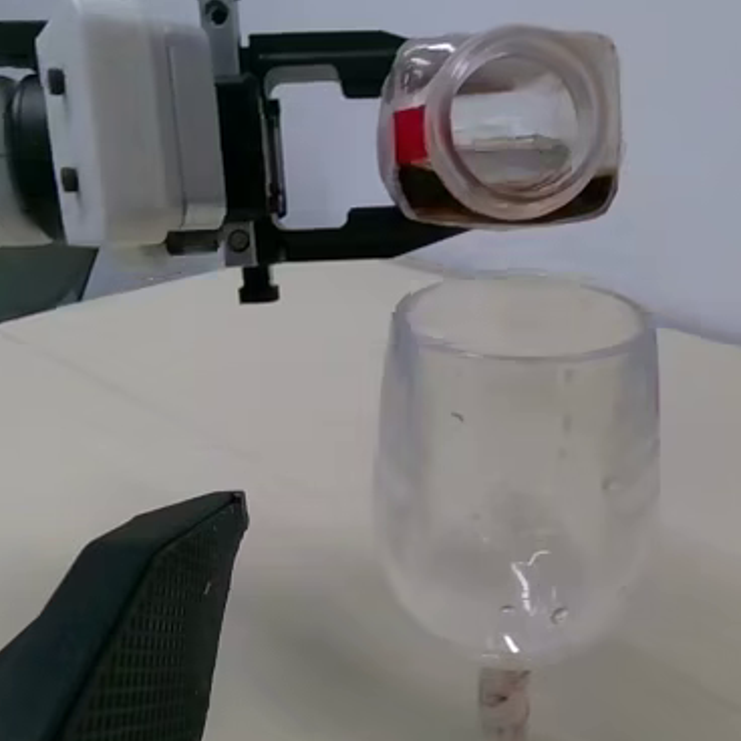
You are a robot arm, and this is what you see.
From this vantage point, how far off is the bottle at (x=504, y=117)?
~16.9 centimeters
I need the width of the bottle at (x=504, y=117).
~5.4 centimeters
